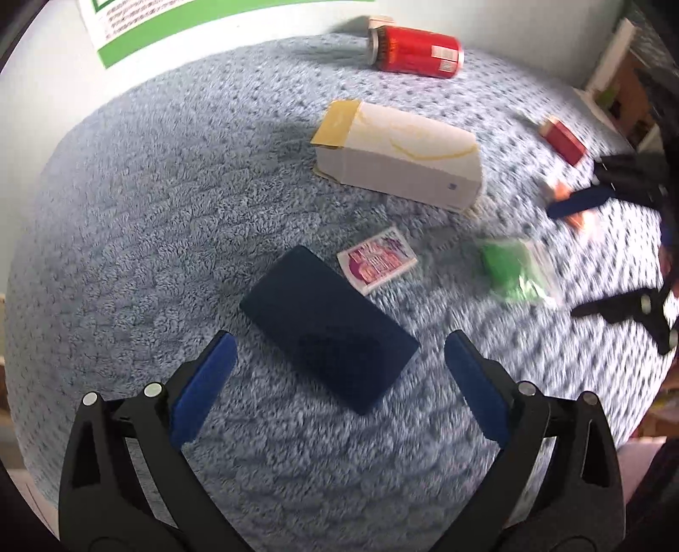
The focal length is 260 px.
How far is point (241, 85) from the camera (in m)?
0.233
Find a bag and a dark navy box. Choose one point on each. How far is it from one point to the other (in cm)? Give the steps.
Bag: at (514, 267), depth ≈ 14.0 cm
Dark navy box: at (329, 329), depth ≈ 13.3 cm
Gap across the image ≈ 12.1 cm
Depth gap = 14.0 − 13.3 = 0.7 cm
Distance = √(gap across the image² + depth gap²) = √(12.1² + 0.7²) = 12.1 cm
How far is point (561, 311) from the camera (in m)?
0.143
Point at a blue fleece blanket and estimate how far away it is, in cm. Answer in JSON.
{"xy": [148, 237], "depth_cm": 16.0}
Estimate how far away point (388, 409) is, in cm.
12.6
